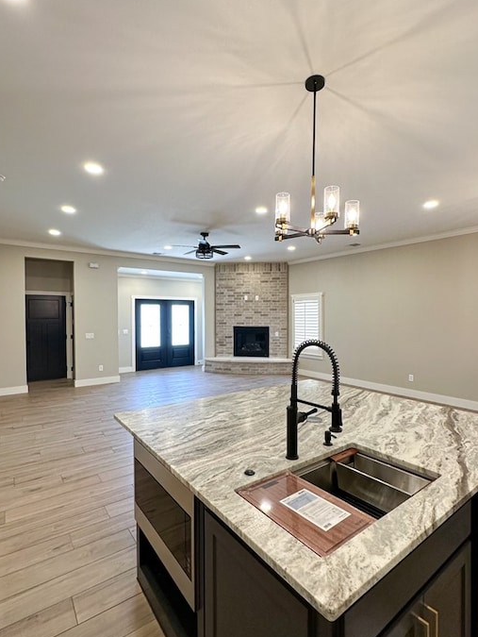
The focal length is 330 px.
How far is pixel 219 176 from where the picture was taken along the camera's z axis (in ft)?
10.9

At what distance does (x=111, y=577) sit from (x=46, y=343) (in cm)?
666

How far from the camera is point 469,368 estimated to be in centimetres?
514

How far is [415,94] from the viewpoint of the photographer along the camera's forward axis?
2.06m

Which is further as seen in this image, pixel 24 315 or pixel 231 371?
pixel 231 371

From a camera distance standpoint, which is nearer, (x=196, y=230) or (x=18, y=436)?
(x=18, y=436)

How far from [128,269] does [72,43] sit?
6.60m

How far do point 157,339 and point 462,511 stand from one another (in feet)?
29.2

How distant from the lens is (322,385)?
2803 millimetres

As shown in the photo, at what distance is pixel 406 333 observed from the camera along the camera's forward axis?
602 centimetres

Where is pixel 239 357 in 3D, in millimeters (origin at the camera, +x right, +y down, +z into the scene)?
(8, 1035, 8715)

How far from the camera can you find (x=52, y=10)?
152 cm

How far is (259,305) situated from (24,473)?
20.5 ft

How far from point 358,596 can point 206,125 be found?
2.70m

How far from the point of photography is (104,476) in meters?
3.16

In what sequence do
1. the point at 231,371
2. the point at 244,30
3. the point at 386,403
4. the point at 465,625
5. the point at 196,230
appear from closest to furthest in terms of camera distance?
the point at 465,625 → the point at 244,30 → the point at 386,403 → the point at 196,230 → the point at 231,371

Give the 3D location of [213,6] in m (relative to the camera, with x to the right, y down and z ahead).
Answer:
(-0.11, -1.40, 1.49)

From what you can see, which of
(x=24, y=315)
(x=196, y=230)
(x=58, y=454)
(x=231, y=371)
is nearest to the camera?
(x=58, y=454)

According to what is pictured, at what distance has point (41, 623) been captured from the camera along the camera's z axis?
66.7 inches

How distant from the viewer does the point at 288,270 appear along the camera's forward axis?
853cm

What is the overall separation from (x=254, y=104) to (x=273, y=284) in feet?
21.1

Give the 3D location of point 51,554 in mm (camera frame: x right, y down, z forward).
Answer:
(-1222, 1540, 2162)

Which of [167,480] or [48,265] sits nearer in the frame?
[167,480]
